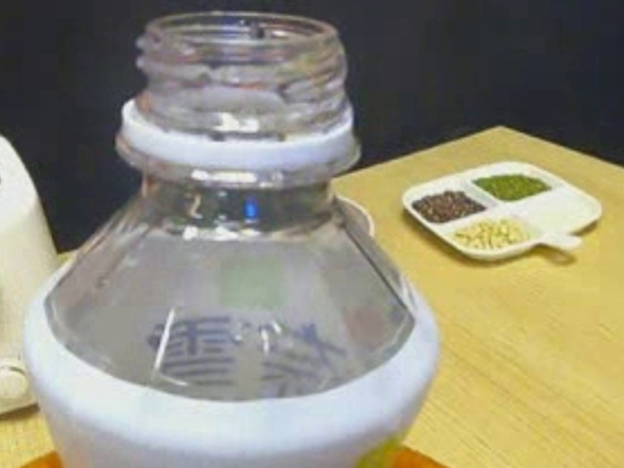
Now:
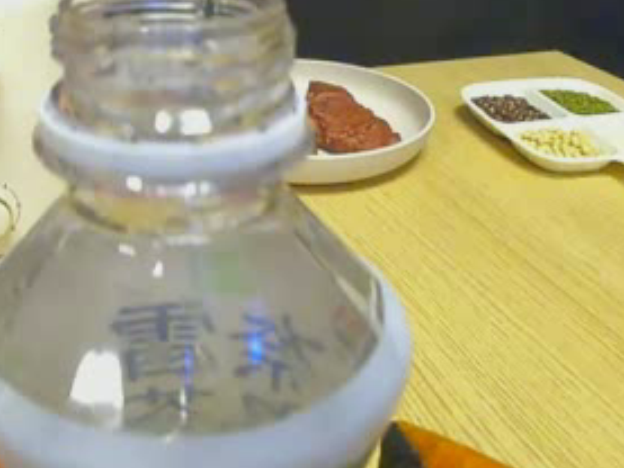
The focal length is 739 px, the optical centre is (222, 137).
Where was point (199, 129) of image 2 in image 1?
moved
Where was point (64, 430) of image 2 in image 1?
moved
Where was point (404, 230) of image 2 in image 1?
hidden
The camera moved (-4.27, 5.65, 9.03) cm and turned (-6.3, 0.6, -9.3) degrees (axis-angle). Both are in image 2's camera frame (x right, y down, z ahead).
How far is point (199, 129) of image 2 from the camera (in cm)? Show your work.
In image 1: it moved, so can't triangulate
Estimated depth ≈ 8.5 cm
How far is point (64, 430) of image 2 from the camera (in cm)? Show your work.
In image 1: it moved, so can't triangulate
Estimated depth ≈ 8.3 cm
